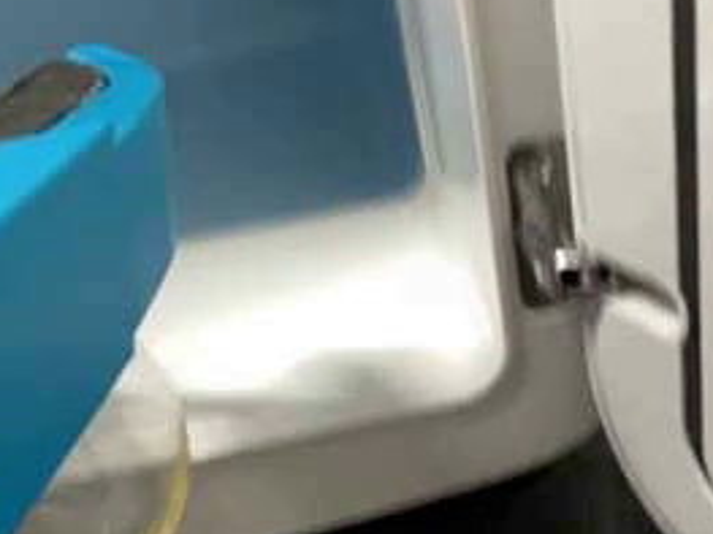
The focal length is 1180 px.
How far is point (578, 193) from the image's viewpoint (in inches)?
7.71

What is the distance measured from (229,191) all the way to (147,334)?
5.2 cm

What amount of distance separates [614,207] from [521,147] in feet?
0.077

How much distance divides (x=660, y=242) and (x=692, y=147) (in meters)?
0.020

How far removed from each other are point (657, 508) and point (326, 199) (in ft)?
0.411

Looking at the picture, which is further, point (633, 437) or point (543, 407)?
point (543, 407)

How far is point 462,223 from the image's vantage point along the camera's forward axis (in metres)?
0.250

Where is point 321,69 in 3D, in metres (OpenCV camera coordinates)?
(-0.009, -0.050, 0.296)

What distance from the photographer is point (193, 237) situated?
30.5 cm

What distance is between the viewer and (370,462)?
0.234 metres

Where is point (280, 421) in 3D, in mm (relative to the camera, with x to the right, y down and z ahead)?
(-15, 31, 235)

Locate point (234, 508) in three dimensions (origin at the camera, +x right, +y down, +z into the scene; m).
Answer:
(-0.024, 0.048, 0.236)

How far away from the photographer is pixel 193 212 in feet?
1.022

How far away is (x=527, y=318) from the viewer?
0.729 feet

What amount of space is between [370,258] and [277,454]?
0.065m

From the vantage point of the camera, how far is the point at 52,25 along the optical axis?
295mm

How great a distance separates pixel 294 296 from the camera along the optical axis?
27.2 cm

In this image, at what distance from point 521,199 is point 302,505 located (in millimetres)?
78

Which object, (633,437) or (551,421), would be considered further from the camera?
(551,421)

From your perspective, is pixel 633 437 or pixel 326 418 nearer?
pixel 633 437

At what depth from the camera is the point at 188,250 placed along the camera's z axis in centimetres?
29.9
